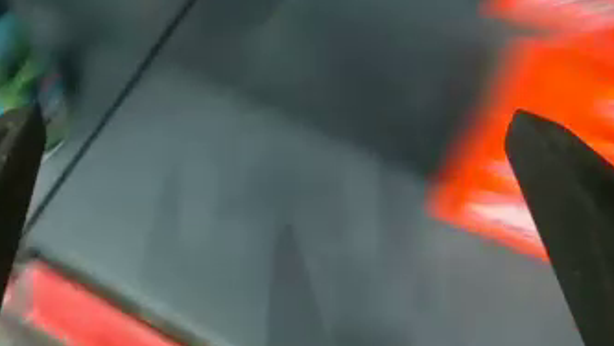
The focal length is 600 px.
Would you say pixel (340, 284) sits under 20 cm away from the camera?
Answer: no
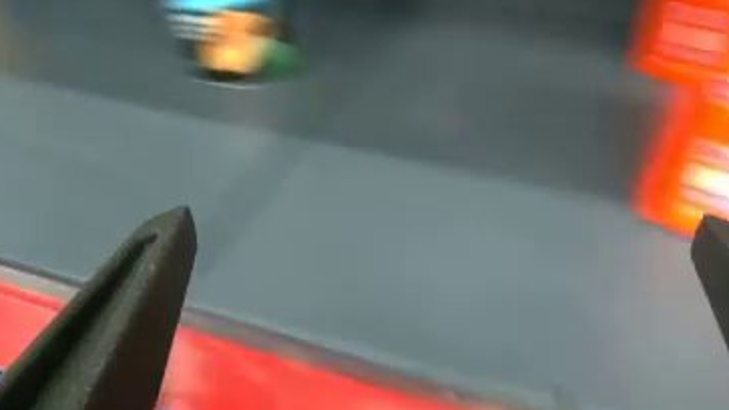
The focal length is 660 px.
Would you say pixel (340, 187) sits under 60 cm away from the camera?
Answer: yes
